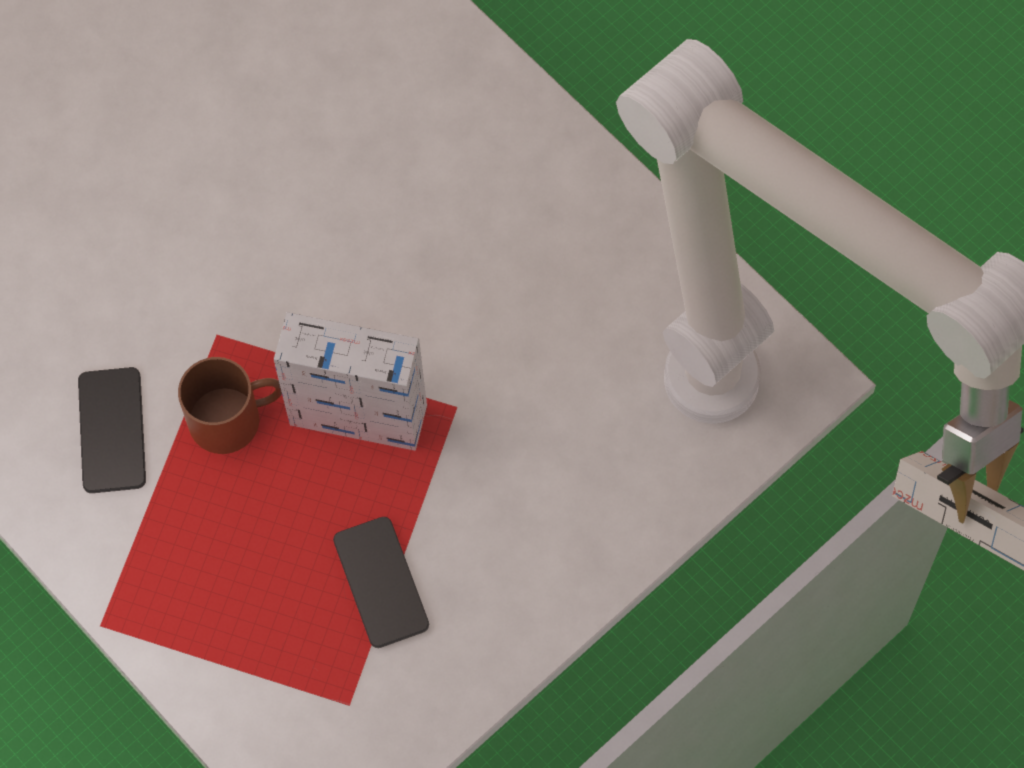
Let me know the depth of the phone seen at (111,430). [feet]
Around 10.8 feet.
What's the as-the-crow-flies distance from the point at (85,394) to the box seen at (351,380), in feet?
Around 1.3 feet.
Depth reading at the mug seen at (222,404), in feet?
Around 10.8 feet.
For this image, determine the depth of the box seen at (351,380). [feet]
Around 10.2 feet.
Depth difference? the point at (901,655) vs. the point at (221,435). [feet]
Around 2.1 feet.
What is the distance between the camera and the point at (251,402), in feet?
Around 10.6 feet.
The point at (174,647) is how far from the camera, in feet?
Around 10.5 feet.
